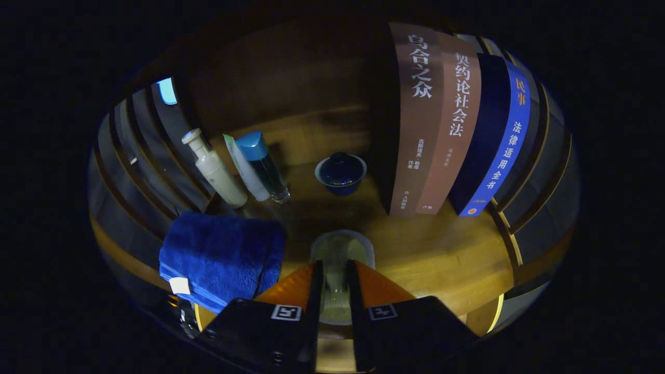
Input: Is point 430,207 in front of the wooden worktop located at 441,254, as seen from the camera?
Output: No
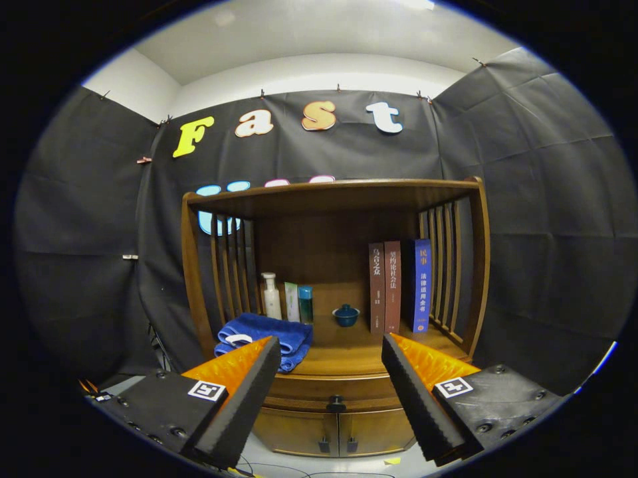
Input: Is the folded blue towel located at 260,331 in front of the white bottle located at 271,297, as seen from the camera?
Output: Yes
